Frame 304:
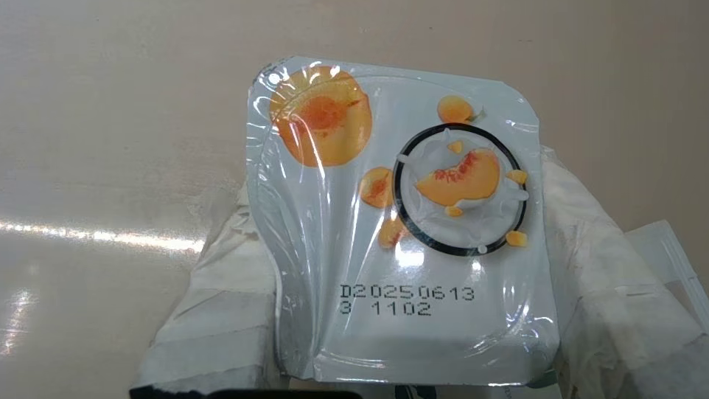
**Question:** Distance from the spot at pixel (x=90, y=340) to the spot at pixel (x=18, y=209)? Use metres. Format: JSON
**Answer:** {"result_m": 0.048}

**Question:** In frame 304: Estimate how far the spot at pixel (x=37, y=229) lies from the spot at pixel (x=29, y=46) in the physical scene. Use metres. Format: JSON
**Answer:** {"result_m": 0.068}

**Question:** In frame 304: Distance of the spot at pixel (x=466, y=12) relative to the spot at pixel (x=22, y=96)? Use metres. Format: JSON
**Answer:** {"result_m": 0.163}

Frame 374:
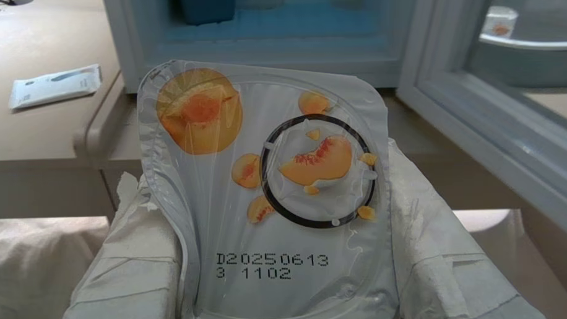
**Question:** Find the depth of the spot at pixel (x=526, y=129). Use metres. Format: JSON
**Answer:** {"result_m": 0.361}

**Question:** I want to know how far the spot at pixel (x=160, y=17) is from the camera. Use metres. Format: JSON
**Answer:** {"result_m": 0.531}

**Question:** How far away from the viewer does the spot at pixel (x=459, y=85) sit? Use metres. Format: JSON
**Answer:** {"result_m": 0.420}

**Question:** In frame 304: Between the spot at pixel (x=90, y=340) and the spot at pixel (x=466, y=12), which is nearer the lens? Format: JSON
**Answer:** {"result": "spot at pixel (x=90, y=340)"}

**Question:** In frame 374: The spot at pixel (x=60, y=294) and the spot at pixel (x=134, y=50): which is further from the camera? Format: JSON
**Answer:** {"result": "spot at pixel (x=60, y=294)"}

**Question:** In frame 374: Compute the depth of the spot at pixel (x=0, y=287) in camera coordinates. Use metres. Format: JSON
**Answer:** {"result_m": 0.709}

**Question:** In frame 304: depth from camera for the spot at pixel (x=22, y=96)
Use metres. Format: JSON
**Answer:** {"result_m": 0.166}

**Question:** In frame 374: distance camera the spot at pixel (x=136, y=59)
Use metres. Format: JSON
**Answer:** {"result_m": 0.485}

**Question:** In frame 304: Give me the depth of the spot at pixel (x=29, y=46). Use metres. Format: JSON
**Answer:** {"result_m": 0.172}

